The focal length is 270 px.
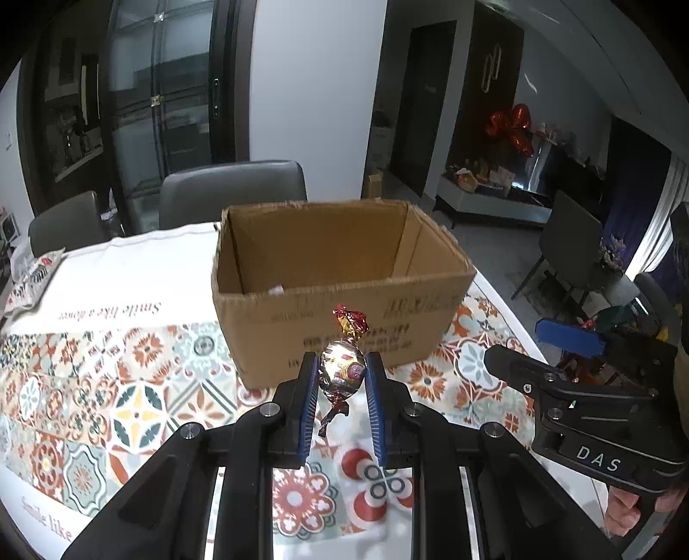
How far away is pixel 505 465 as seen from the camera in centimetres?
5.1

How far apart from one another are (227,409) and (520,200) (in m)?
2.940

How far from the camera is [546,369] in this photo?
0.097m

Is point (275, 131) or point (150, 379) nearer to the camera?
point (150, 379)

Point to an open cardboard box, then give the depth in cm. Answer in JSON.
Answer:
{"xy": [336, 275], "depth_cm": 37.4}

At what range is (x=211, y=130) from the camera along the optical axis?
101.0 cm

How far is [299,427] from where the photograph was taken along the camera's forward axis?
0.238 feet

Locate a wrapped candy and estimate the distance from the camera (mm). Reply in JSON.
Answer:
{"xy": [342, 373], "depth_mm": 110}

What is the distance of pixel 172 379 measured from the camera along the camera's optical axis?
0.874 ft

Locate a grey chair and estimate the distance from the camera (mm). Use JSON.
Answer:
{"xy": [233, 194], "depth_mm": 556}

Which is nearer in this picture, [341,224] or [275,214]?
[275,214]

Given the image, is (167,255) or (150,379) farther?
(167,255)

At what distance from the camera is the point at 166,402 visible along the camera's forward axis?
0.799 feet

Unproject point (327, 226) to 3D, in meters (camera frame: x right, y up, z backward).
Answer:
(-0.016, 0.081, -0.315)

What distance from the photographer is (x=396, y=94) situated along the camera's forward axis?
8.626 ft

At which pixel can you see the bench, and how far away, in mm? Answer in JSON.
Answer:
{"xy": [129, 388], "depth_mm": 242}

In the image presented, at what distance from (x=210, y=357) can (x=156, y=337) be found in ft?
0.326

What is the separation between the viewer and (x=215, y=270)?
18.9 cm

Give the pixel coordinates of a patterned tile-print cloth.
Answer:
[86, 430]

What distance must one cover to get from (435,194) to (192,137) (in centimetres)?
220.7

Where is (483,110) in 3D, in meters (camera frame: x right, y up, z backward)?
(1.299, 1.672, -1.729)

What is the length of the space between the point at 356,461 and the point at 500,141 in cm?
281.6
